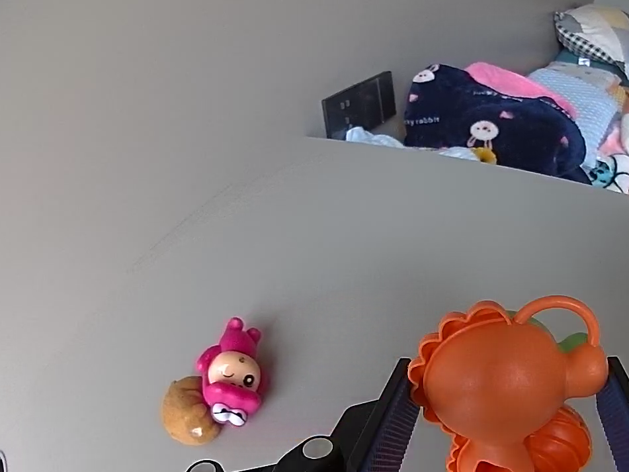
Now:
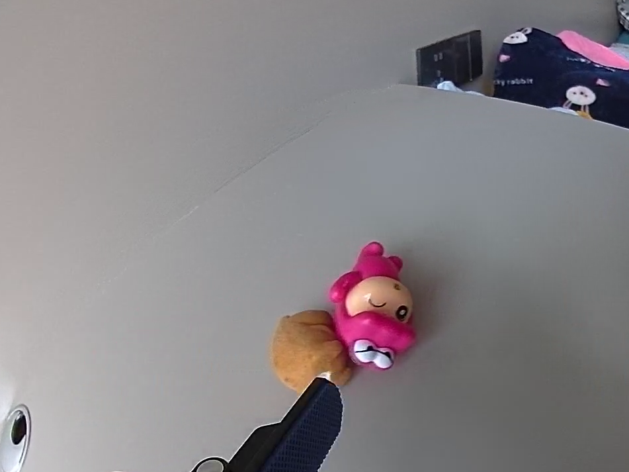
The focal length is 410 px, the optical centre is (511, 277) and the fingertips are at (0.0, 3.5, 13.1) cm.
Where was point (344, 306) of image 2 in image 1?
[207, 376]
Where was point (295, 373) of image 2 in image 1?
[176, 429]
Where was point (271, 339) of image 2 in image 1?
[162, 401]
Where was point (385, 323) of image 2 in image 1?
[233, 390]
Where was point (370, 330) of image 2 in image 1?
[222, 396]
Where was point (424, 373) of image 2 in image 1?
[274, 429]
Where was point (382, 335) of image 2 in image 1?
[231, 400]
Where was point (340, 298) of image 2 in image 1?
[204, 369]
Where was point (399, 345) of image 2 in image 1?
[248, 407]
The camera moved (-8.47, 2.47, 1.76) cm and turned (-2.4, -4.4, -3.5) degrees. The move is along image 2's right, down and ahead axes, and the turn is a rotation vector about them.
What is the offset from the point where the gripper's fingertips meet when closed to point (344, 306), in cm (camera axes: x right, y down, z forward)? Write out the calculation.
Same point in image 1: (207, 376)
Lens distortion: too large to triangulate
Depth ~ 17.8 cm
Right of the camera ~ -7.7 cm
Down from the camera ~ 1.3 cm
From the fingertips = (right, down, depth) - fingertips = (-7.7, 1.3, 17.8) - (0.0, 3.5, 13.1) = (-7.7, -2.2, 4.7) cm
Would closing now pinch that exact spot? no
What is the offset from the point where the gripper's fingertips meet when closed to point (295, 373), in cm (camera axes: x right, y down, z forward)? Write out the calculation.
Same point in image 1: (176, 429)
Lens distortion: too large to triangulate
Depth ~ 15.8 cm
Right of the camera ~ -9.4 cm
Down from the camera ~ 4.2 cm
From the fingertips = (right, down, depth) - fingertips = (-9.4, 4.2, 15.8) - (0.0, 3.5, 13.1) = (-9.4, 0.7, 2.7) cm
Would closing now pinch that exact spot? no
